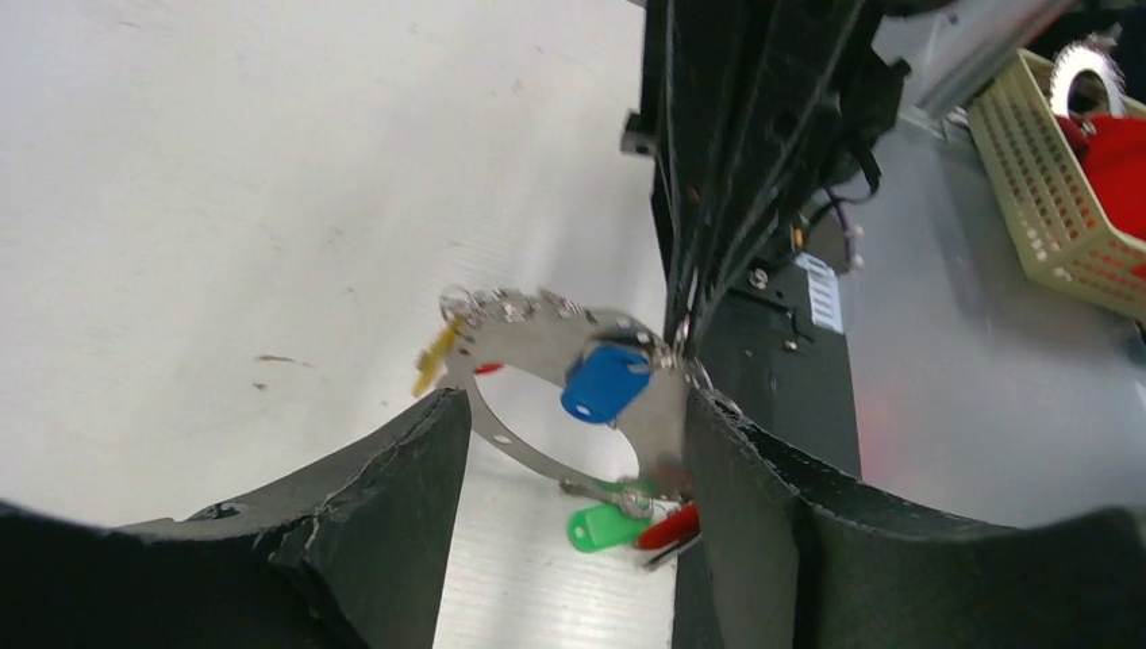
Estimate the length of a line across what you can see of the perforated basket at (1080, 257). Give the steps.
Physical size ≈ 27.6 cm
Edges: (993, 82), (1113, 310)
Apparent size = √((1113 - 993)² + (310 - 82)²) = 258 px
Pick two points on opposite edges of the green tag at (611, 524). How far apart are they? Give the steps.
Physical size ≈ 4.1 cm
Edges: (567, 534), (640, 519)
Apparent size = √((640 - 567)² + (534 - 519)²) = 75 px
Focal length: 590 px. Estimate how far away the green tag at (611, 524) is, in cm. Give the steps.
Depth = focal length × physical size / apparent size = 590 × 4.1 / 75 = 32.3 cm
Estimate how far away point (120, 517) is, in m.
0.25
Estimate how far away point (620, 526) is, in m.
0.32
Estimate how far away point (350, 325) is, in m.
0.33
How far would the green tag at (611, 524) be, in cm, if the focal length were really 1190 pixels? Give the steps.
Depth = focal length × physical size / apparent size = 1190 × 4.1 / 75 = 65.1 cm
